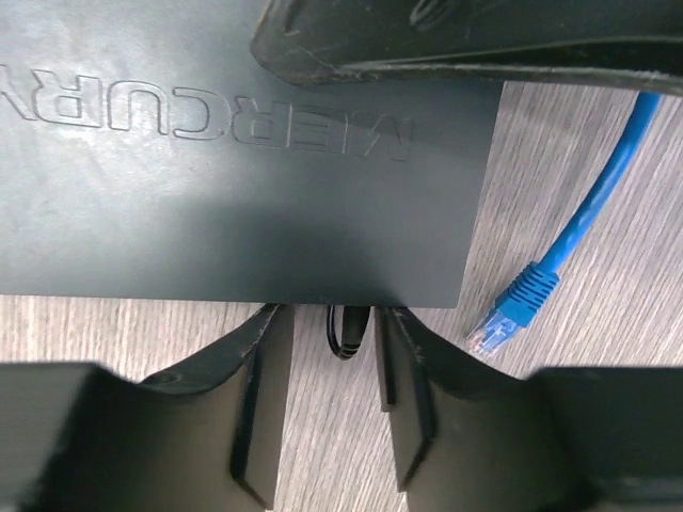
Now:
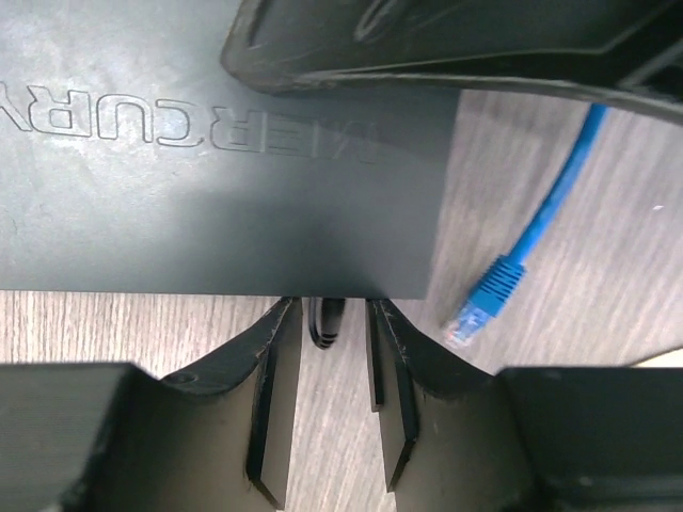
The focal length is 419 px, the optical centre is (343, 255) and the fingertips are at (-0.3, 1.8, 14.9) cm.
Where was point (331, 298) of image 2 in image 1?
[353, 305]
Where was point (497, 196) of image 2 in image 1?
[529, 199]
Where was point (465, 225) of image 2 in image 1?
[494, 229]
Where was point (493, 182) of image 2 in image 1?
[525, 184]
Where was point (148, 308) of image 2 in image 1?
[157, 314]
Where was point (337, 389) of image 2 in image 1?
[354, 401]
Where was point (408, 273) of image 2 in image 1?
[436, 280]
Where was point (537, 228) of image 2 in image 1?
[574, 234]
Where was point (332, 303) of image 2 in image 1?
[354, 312]
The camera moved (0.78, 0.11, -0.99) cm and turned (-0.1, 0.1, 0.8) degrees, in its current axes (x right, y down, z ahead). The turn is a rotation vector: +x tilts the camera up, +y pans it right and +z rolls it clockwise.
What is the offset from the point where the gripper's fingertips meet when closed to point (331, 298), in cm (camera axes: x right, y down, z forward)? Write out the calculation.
In image 1: (353, 305)
Lens distortion: small
Corrected for the turn = (353, 305) rotated by (0.1, -0.1, -0.8) degrees = (353, 304)
Parallax in x = 353 - 331 = 22 px
Pixels from centre = 353 - 343 = 10 px
Depth = (focal length * move right - pixels from centre * move ahead) / parallax = (419 * 0.78 - 10 * (-0.99)) / 22 = (326.82 - (-9.9)) / 22 = 336.72 / 22 = 15.3 cm
Right of the camera = (x - centre x) * depth / focal length = (331 - 343) * 15.3 / 419 = -0.4 cm
Down from the camera = (y - centre y) * depth / focal length = (298 - 255) * 15.3 / 419 = 1.6 cm
From the fingertips = (right, down, depth) - fingertips = (-0.4, 1.6, 15.3) - (-0.3, 1.8, 14.9) = (-0.1, -0.2, 0.4) cm
Is that point where the fingertips would close? yes
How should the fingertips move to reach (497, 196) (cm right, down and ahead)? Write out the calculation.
In image 1: (529, 199)
Lens distortion: small
Corrected for the turn = (529, 199) rotated by (0.1, -0.1, -0.8) degrees = (527, 196)
Parallax in x = 527 - 497 = 30 px
Pixels from centre = 527 - 343 = 184 px
Depth = (focal length * move right - pixels from centre * move ahead) / parallax = (419 * 0.78 - 184 * (-0.99)) / 30 = (326.82 - (-182.16)) / 30 = 508.98 / 30 = 17.0 cm
Right of the camera = (x - centre x) * depth / focal length = (497 - 343) * 17.0 / 419 = 6.2 cm
Down from the camera = (y - centre y) * depth / focal length = (196 - 255) * 17.0 / 419 = -2.4 cm
From the fingertips = (right, down, depth) - fingertips = (6.2, -2.4, 17.0) - (-0.3, 1.8, 14.9) = (6.5, -4.2, 2.1) cm
Is that point where the fingertips would close? no
